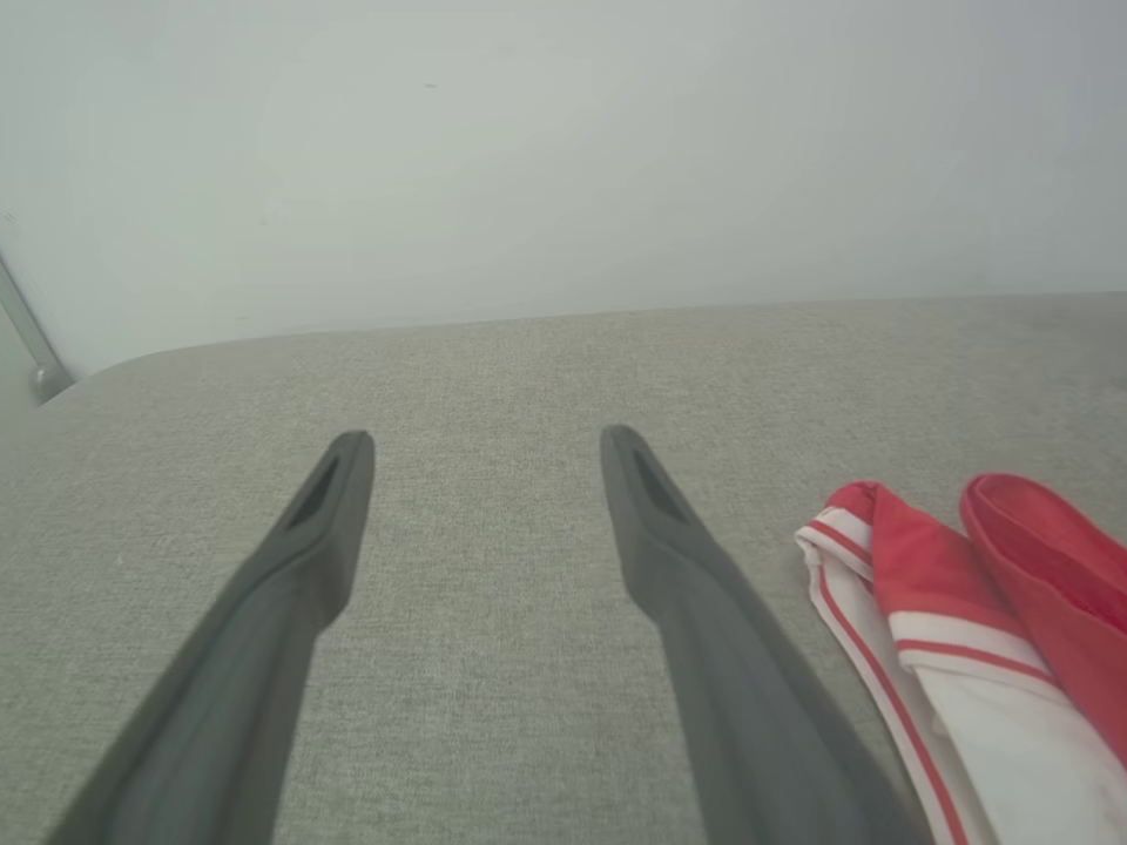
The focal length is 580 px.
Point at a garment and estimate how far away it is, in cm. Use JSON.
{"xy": [1014, 770], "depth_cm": 14.2}
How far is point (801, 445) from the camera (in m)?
0.285
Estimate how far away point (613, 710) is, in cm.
18.9
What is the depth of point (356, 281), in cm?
68.1
